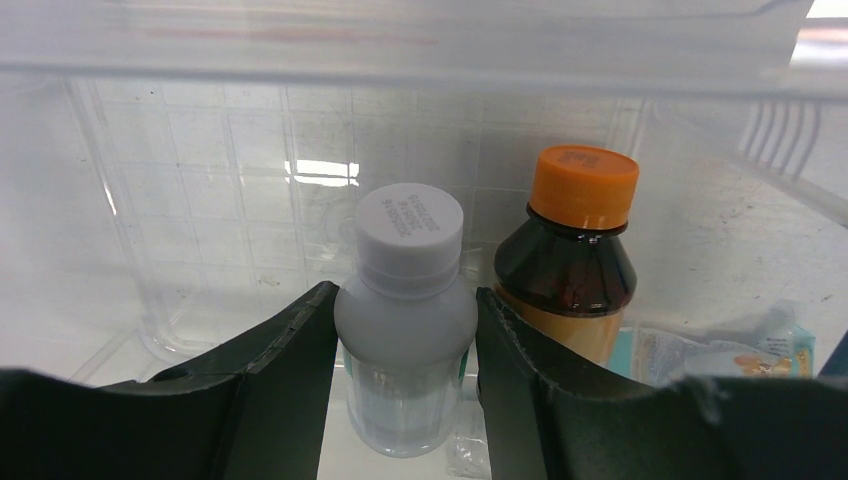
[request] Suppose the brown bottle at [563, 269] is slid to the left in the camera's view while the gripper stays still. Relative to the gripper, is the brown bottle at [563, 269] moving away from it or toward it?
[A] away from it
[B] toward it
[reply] [B] toward it
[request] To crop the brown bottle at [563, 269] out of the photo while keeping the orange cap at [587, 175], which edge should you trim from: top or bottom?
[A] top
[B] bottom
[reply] [B] bottom
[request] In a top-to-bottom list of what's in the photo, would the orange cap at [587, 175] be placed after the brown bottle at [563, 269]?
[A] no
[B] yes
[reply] [A] no
